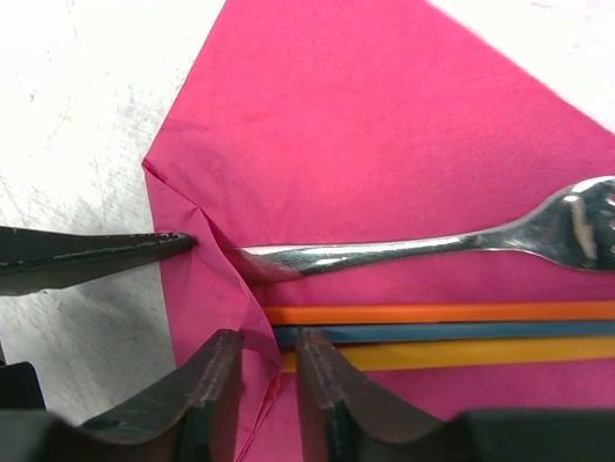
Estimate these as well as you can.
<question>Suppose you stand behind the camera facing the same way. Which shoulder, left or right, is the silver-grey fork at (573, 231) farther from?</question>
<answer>Left</answer>
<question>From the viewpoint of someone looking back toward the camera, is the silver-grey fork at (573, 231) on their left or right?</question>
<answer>Left</answer>
